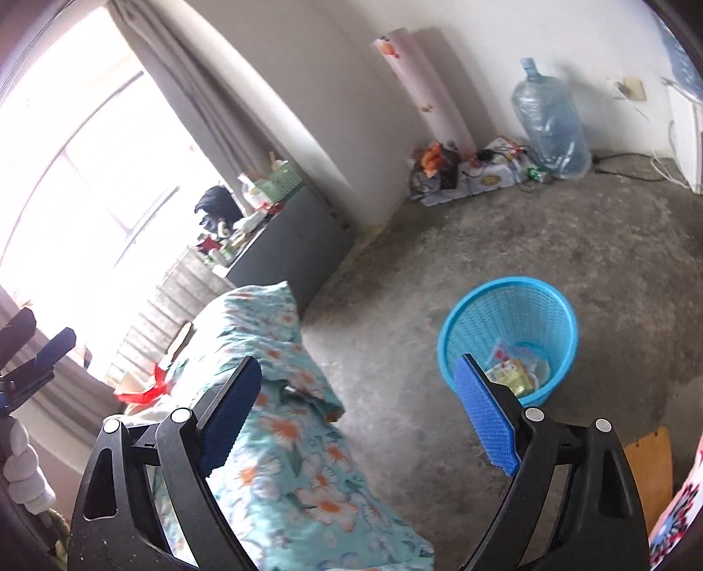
Query: distance from camera to the spot at pixel (236, 164)? Use metres. Number only.
Result: 1.214
Query: the camera and the spot at pixel (490, 136) less than 0.5 meters apart? Answer yes or no.
Result: no
Query: Which has more distance from the camera: the spot at pixel (287, 507) or the spot at pixel (499, 312)?
Result: spot at pixel (499, 312)
